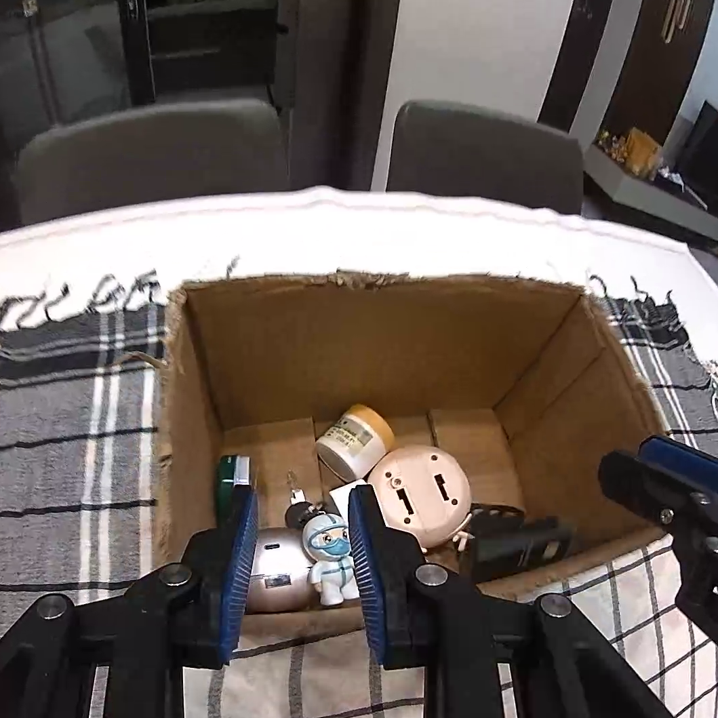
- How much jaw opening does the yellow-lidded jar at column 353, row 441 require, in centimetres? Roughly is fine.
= 5
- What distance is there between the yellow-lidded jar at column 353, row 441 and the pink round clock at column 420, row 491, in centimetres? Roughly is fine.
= 5
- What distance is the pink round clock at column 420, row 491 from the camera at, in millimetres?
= 249
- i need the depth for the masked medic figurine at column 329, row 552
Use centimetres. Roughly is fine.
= 21
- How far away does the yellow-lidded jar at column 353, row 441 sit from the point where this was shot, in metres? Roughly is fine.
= 0.26
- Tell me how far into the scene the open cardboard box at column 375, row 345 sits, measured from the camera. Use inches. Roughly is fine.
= 9
